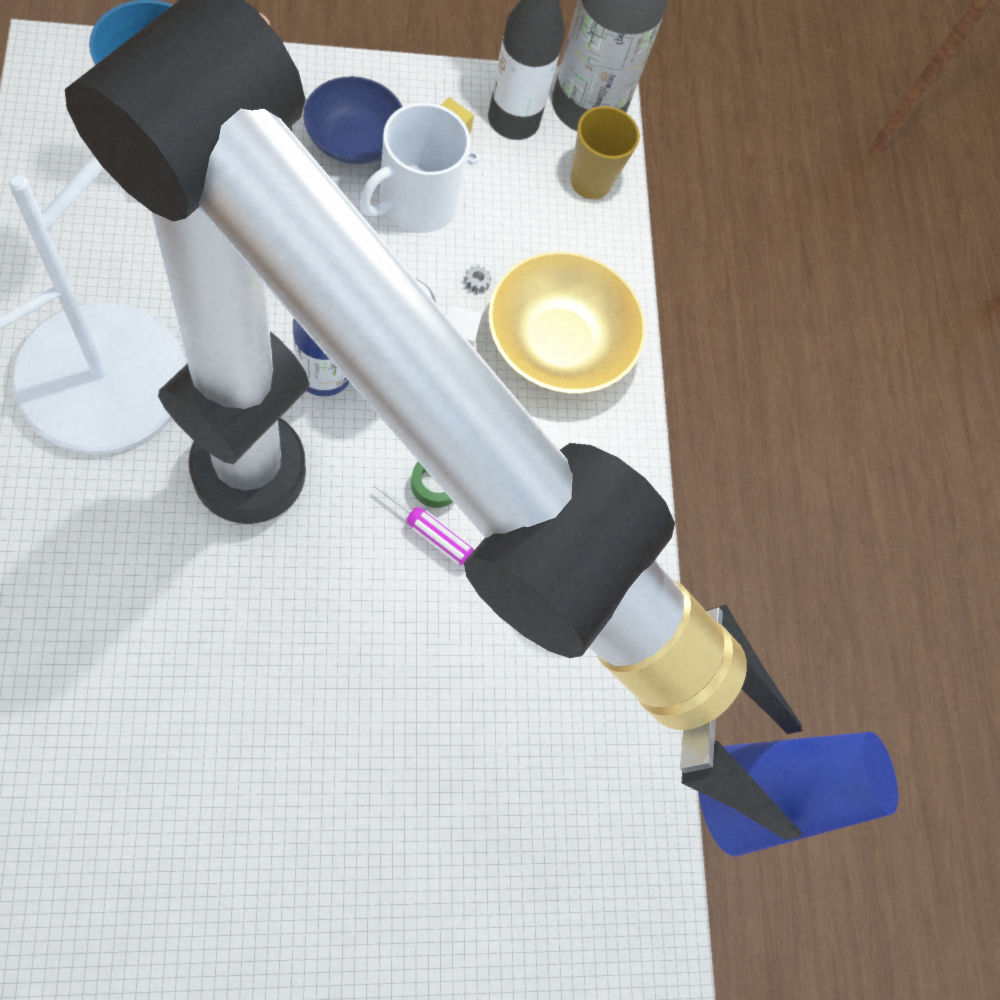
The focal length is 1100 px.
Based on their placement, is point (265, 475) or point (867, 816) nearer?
point (867, 816)

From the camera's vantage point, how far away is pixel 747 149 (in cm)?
206.7

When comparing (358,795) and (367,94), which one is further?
(367,94)

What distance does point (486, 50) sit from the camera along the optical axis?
6.749 feet

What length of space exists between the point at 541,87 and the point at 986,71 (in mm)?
1488

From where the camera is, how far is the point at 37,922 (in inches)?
35.13

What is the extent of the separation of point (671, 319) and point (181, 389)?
122.5cm

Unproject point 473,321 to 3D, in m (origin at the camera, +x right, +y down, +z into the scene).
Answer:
(-0.027, -0.179, 1.105)

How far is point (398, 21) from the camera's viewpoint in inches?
80.72

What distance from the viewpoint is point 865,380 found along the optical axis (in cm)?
192.8

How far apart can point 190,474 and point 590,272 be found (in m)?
0.457

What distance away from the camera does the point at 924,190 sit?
2.095 meters

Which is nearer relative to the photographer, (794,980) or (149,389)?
(149,389)

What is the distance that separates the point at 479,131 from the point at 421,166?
0.085m

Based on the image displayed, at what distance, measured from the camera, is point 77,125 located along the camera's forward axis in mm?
561

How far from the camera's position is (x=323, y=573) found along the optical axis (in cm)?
102.7

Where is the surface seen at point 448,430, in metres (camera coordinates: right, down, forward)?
(-0.026, -0.036, 0.565)
